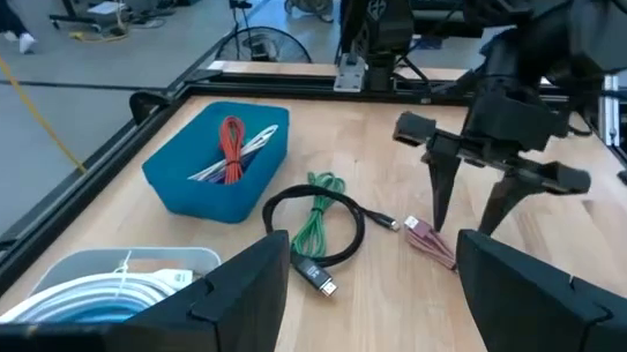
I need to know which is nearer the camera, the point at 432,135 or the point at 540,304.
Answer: the point at 540,304
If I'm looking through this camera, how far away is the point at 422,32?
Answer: 95.2 centimetres
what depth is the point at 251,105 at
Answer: 53.7 centimetres
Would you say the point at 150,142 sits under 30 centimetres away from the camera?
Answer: no
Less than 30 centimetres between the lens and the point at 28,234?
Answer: no
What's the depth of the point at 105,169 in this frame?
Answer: 52.8 centimetres
